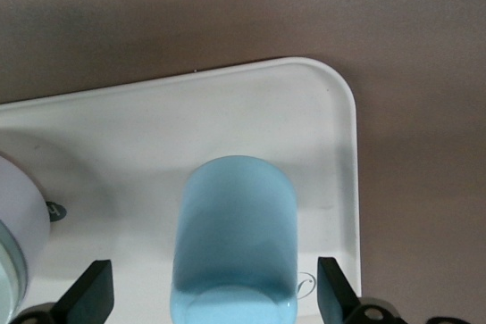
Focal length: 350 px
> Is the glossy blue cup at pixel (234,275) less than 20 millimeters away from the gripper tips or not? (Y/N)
N
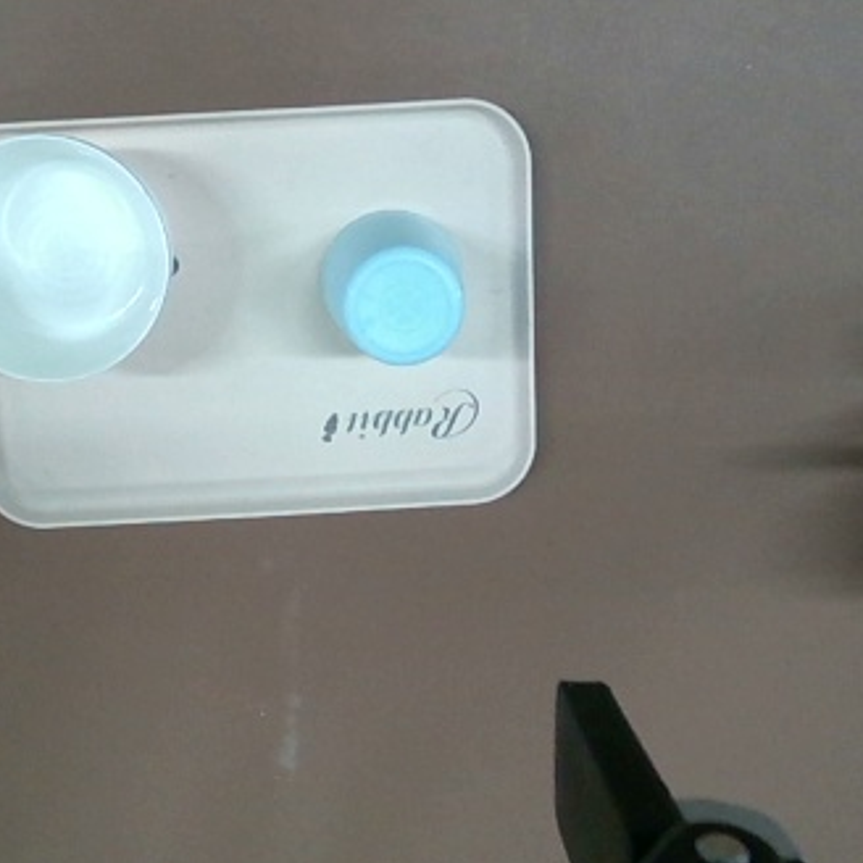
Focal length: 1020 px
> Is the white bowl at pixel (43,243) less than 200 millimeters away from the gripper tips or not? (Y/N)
N
